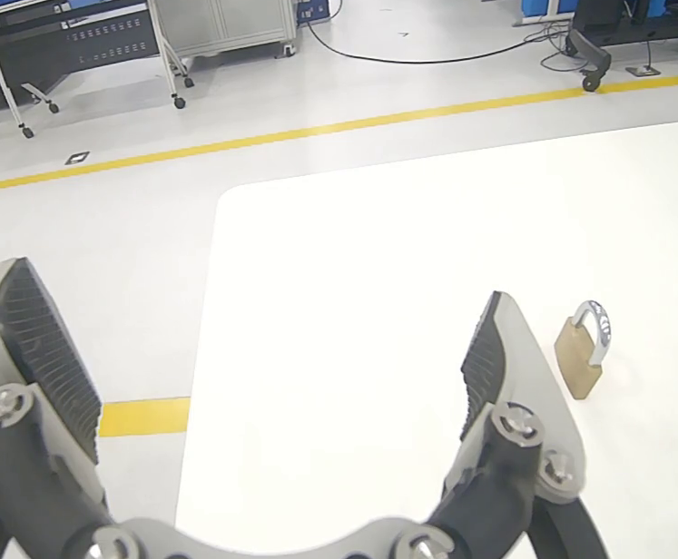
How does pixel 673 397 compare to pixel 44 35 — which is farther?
pixel 44 35

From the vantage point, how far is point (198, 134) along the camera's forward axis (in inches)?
86.35

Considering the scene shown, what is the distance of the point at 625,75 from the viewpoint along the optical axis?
2141 millimetres

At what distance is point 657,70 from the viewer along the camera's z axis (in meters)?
2.146

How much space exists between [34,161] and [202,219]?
137.4cm

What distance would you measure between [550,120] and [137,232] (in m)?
1.780

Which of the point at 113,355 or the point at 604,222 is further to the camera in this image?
the point at 113,355

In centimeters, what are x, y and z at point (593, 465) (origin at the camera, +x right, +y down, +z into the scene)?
(15.3, 11.3, 27.7)

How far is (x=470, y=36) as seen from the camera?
2.750 m

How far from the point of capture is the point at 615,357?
1.069 feet

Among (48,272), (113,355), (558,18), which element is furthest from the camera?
(558,18)

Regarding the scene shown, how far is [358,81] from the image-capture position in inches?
96.21

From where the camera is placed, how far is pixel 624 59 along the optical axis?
2.275 m

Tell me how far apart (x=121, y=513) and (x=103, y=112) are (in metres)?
2.536

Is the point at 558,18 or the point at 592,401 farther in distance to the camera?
the point at 558,18

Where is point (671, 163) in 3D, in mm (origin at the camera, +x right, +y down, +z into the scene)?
(339, -118, 473)

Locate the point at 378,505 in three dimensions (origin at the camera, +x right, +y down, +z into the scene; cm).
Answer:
(2.4, 13.7, 26.7)

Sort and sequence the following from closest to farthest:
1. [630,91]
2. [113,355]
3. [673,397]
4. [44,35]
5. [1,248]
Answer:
1. [673,397]
2. [113,355]
3. [1,248]
4. [630,91]
5. [44,35]

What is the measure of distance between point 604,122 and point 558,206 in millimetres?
1764

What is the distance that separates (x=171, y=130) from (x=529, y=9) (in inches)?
92.94

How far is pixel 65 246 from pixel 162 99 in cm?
139.7

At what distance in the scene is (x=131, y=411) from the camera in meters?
1.081

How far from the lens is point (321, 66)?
266.5cm
